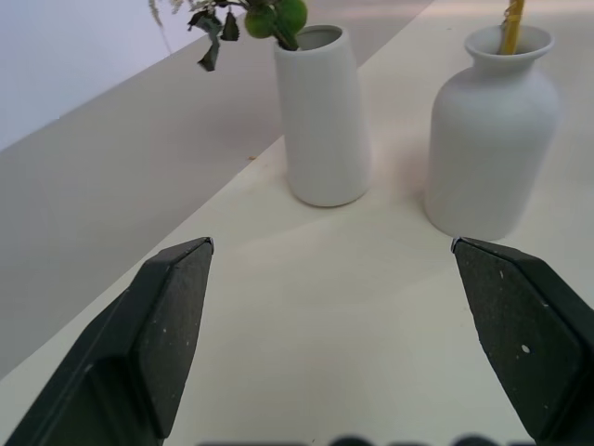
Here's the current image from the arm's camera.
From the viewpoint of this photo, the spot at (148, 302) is 7 cm away.
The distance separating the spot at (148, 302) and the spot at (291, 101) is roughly 23 cm.
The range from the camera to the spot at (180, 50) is 70 cm.
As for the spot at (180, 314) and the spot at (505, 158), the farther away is the spot at (505, 158).
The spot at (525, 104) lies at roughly 21 cm from the camera.
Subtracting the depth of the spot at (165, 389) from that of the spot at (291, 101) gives 20 cm.
